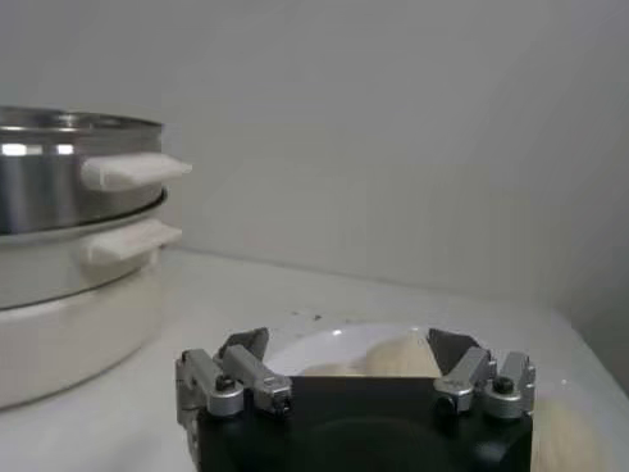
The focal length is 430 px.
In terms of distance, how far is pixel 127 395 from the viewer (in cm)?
33.7

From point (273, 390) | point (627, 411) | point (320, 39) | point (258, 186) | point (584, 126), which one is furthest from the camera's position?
point (258, 186)

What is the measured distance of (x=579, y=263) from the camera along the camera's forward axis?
0.548 meters

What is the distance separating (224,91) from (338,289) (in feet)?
1.135

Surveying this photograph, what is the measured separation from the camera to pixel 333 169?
628mm

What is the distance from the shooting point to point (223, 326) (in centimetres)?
44.9

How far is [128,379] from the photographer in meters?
0.353

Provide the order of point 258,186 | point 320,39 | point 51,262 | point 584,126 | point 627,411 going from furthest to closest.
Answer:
point 258,186, point 320,39, point 584,126, point 627,411, point 51,262

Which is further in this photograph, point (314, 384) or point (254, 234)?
point (254, 234)

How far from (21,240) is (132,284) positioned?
0.099 meters

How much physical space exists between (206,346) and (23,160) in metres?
0.221

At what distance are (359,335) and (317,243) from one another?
0.248 m

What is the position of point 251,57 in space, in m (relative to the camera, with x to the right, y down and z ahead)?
(-0.091, -0.260, 0.624)

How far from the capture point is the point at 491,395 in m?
0.148

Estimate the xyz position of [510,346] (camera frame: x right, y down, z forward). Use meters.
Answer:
(0.238, 0.134, 0.502)

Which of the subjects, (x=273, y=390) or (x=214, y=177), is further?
(x=214, y=177)

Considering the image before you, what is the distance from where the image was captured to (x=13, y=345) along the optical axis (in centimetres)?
29.3

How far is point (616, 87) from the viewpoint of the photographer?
478 millimetres

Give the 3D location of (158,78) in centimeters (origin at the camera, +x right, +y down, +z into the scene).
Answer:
(-25.0, -25.1, 69.1)

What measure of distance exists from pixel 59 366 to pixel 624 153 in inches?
24.42

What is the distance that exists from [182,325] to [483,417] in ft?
1.160

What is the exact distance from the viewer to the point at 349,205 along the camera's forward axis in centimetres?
63.6

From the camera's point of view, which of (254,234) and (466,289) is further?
(254,234)
